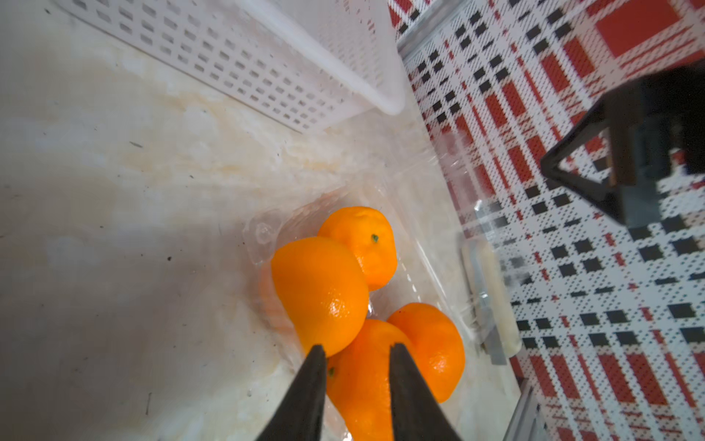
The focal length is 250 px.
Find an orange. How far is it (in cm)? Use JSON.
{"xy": [317, 273], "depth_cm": 15.2}
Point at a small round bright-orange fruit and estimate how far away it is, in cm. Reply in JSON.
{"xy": [431, 333], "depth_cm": 20.0}
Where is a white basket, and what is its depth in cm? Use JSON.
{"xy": [282, 72], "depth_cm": 18.4}
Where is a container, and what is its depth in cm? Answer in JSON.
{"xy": [280, 225], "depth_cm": 21.5}
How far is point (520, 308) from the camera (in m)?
0.48
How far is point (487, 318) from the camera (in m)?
0.39
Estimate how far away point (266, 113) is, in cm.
23.8
